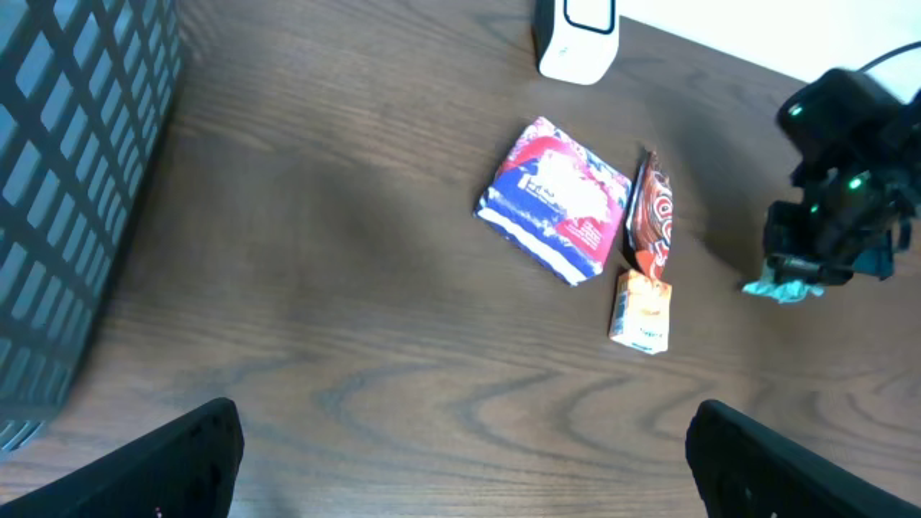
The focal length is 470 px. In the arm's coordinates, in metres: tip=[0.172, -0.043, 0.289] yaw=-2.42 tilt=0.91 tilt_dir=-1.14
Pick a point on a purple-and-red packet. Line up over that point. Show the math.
Purple-and-red packet: at (554, 199)
Where the gripper would land: (323, 448)
Error right in the picture ≈ 0.182 m
Error up in the picture ≈ 0.225 m
Picture right, in the arm's axes = (cos(yaw), sin(yaw)) = (cos(-2.42), sin(-2.42)) = (-0.751, -0.661)
Picture up, in the arm's axes = (-sin(yaw), cos(yaw)) = (0.661, -0.751)
Move = error right × picture right + error up × picture up = 0.182 × (-0.751, -0.661) + 0.225 × (0.661, -0.751) = (0.012, -0.289) m
Goal = tip + move = (0.172, -0.043) + (0.012, -0.289) = (0.184, -0.332) m
Distance to move = √(0.012² + (-0.289)²) = 0.289 m
Lined up to begin with (within 0.02 m)? 0.289 ≥ 0.02, so no
